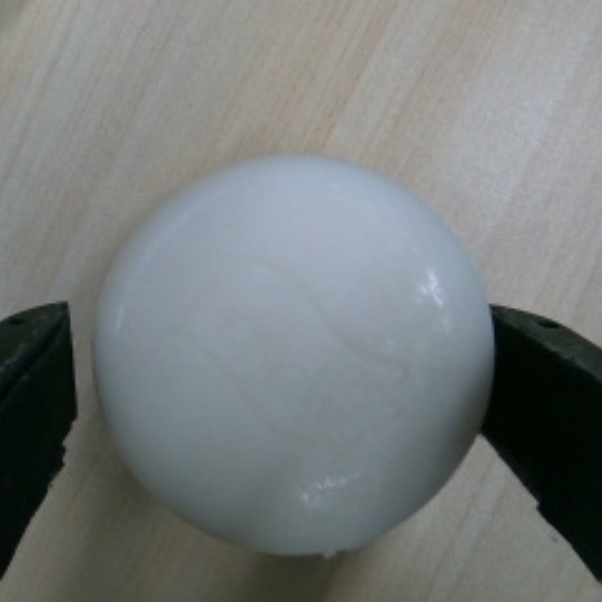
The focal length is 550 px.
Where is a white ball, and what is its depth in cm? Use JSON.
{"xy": [294, 357], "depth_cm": 7.6}
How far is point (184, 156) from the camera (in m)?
0.117
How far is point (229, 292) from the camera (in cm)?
7.2
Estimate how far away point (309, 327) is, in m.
0.071
